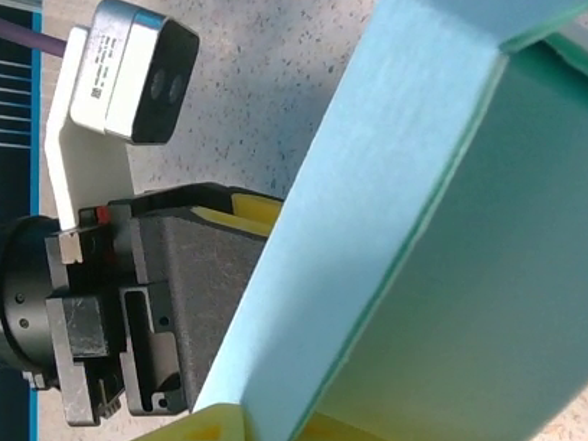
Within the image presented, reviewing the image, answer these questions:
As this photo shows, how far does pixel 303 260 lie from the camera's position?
75 millimetres

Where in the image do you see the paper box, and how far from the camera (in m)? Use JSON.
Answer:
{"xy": [535, 234], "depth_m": 0.078}

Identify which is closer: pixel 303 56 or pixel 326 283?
pixel 326 283

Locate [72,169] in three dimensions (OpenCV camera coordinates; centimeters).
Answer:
(-7.3, -1.7, 18.0)

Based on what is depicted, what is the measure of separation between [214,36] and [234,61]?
3.1cm

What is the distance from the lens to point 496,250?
79mm

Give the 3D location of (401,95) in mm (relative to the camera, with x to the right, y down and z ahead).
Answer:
(12, -14, 63)

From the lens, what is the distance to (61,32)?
1.976ft

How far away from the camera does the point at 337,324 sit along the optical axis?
68mm

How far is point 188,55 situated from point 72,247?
0.077 metres

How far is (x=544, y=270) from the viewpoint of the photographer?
0.082 meters

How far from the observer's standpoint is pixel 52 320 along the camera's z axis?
0.161 meters

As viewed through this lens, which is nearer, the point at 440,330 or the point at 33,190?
the point at 440,330

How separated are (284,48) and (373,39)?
22.3 cm

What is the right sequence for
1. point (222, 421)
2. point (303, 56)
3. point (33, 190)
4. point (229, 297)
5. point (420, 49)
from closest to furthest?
point (420, 49) < point (222, 421) < point (229, 297) < point (303, 56) < point (33, 190)

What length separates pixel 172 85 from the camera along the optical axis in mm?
190

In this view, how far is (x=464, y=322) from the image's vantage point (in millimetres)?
84
